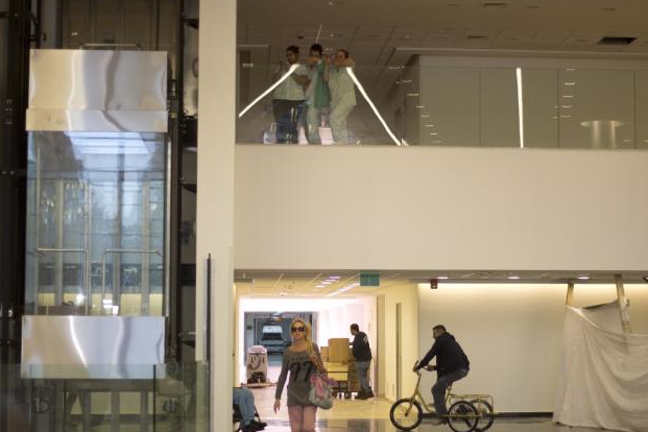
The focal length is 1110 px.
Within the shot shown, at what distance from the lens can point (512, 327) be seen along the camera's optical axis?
64.5 ft

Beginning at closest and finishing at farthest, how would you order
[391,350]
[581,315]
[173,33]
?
[173,33] < [581,315] < [391,350]

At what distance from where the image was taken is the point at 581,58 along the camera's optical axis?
21043 mm

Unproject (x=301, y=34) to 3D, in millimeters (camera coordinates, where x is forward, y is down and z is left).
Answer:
(19769, -3205, 404)

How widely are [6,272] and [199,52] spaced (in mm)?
3318

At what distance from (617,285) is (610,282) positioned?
2.19 meters

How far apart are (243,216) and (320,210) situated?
103 cm

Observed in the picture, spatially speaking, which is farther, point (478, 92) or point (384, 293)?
point (384, 293)

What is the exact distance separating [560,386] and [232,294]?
24.4 feet

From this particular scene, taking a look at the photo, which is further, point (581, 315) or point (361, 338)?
point (361, 338)

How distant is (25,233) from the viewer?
11697 millimetres

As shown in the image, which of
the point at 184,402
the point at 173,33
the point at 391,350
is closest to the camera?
the point at 184,402

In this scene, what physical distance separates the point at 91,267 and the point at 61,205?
72 centimetres

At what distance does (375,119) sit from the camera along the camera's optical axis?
49.4 ft

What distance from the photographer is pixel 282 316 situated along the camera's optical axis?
43.6 m

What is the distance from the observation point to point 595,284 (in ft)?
64.0

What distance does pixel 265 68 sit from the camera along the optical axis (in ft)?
48.5

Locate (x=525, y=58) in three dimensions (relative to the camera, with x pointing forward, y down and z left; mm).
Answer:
(20871, -2961, -3795)

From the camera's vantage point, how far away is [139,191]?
1184 cm

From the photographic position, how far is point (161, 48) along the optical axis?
1459cm

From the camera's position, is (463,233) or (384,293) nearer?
(463,233)

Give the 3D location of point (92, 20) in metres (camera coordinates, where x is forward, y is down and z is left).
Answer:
(14.44, -2.51, 2.97)

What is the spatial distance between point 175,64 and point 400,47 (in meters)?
7.98
